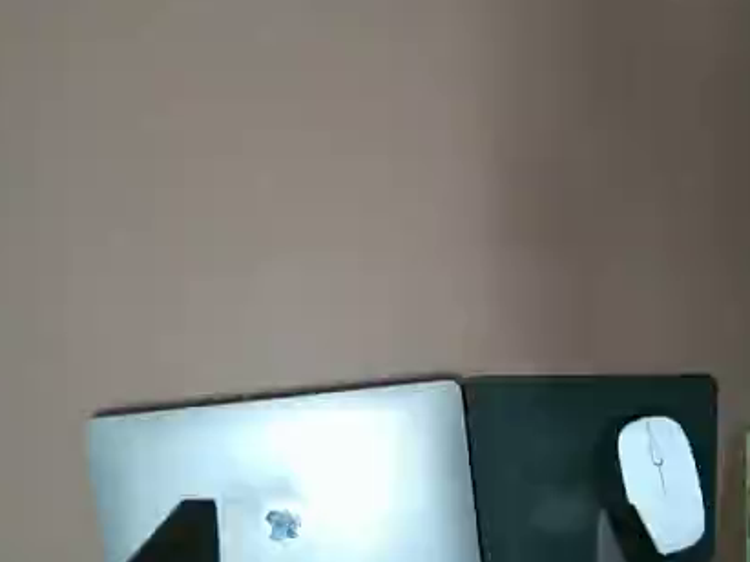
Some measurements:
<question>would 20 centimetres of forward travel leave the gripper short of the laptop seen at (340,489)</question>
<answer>Yes.</answer>
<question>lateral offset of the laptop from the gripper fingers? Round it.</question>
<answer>It's 9 centimetres left.</answer>
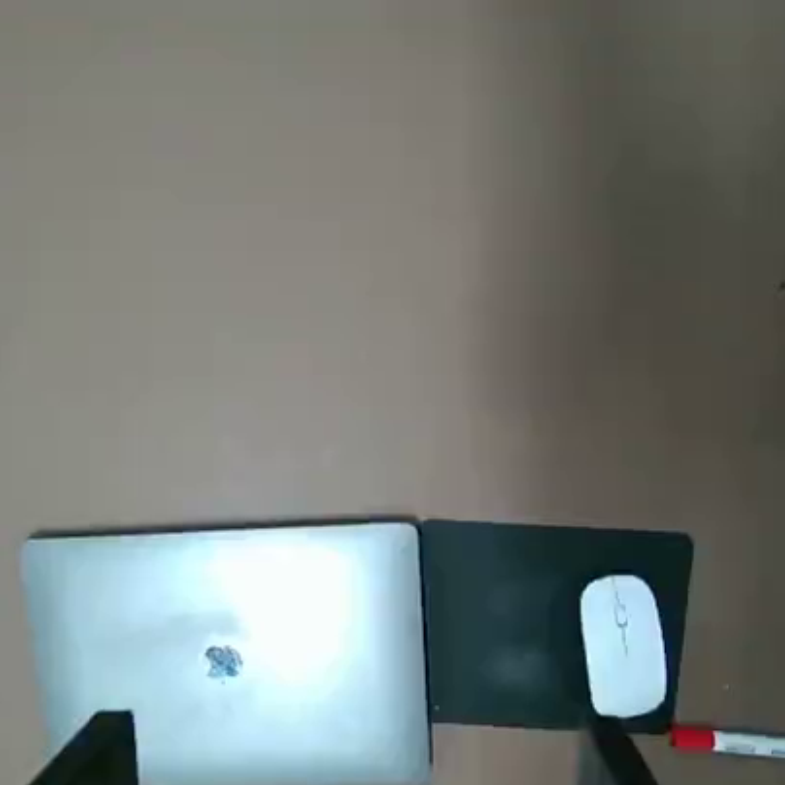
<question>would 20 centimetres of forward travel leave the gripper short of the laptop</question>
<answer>Yes.</answer>
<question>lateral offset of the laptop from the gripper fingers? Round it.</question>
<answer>It's 11 centimetres left.</answer>
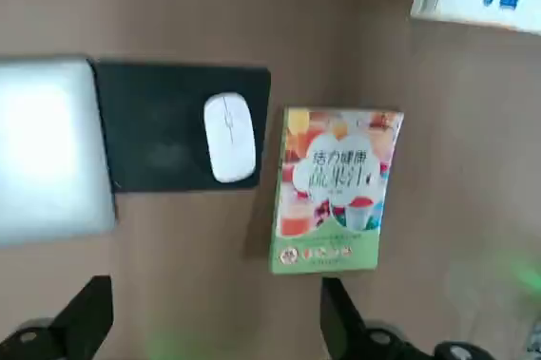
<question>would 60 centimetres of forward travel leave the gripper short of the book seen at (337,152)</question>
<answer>No.</answer>
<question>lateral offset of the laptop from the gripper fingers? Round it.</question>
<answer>It's 24 centimetres left.</answer>
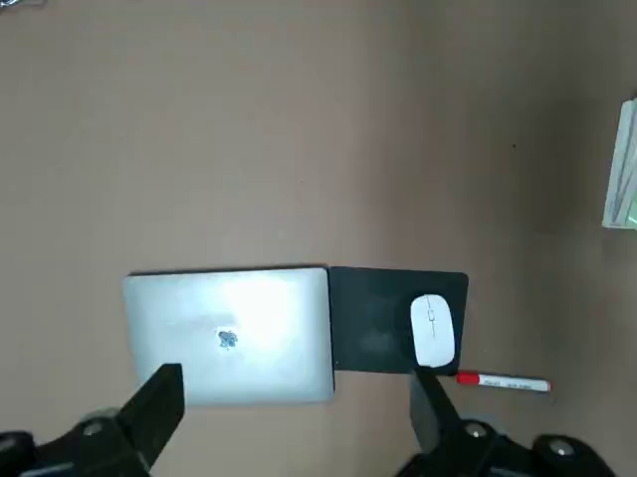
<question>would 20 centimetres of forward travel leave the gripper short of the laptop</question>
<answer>Yes.</answer>
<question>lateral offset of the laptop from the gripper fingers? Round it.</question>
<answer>It's 11 centimetres left.</answer>
